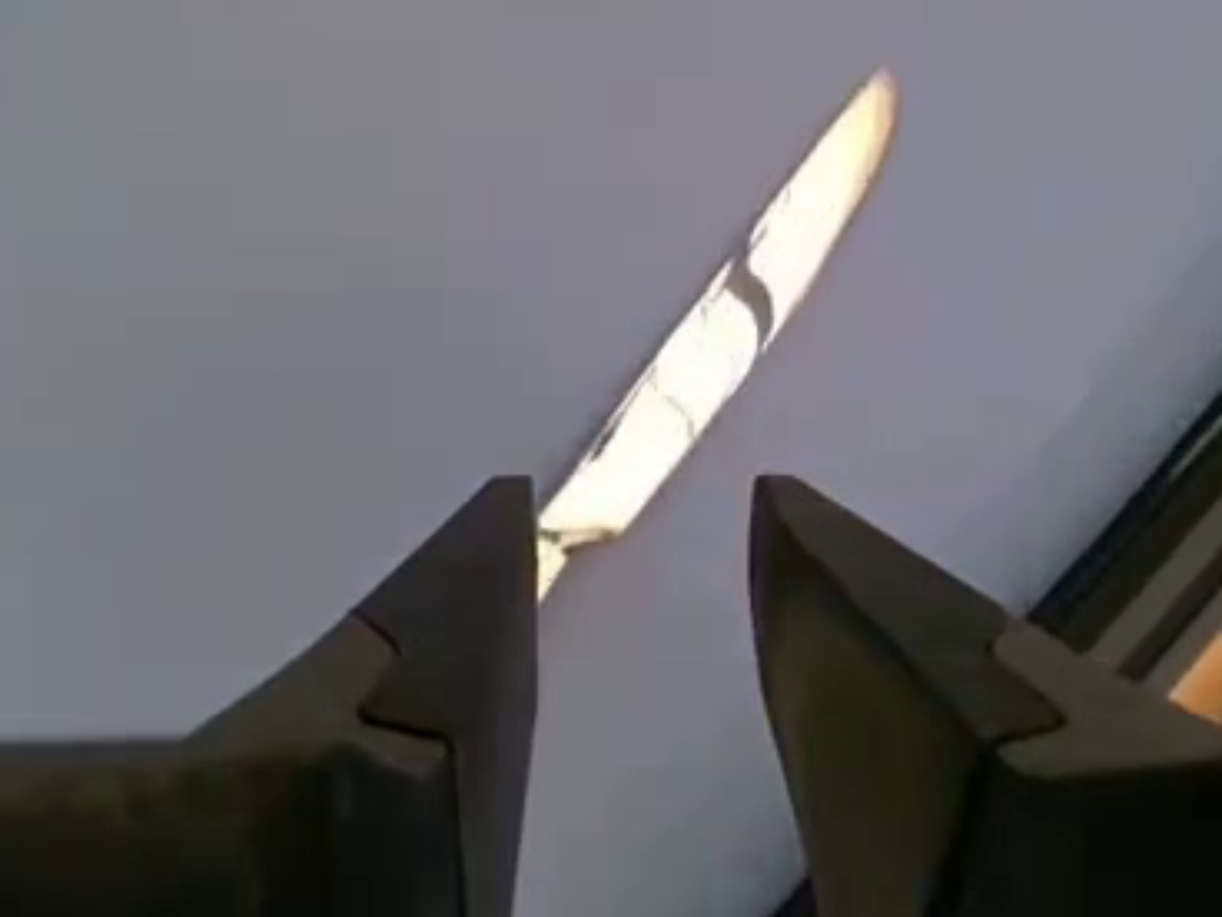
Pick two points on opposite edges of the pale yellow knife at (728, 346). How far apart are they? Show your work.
Actual size: about 1.5 cm
Endpoints: (686, 315), (752, 365)
Apparent size = sqrt((752 - 686)^2 + (365 - 315)^2) = 83 px
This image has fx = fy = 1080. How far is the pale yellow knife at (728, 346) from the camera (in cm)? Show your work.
Distance = focal length * actual size / apparent size = 1080 * 1.5 / 83 = 19.5 cm
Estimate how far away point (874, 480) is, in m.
0.206
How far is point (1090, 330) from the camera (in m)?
0.209
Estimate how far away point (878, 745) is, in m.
0.079
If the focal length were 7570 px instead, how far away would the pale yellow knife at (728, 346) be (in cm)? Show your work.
Distance = focal length * actual size / apparent size = 7570 * 1.5 / 83 = 136.8 cm
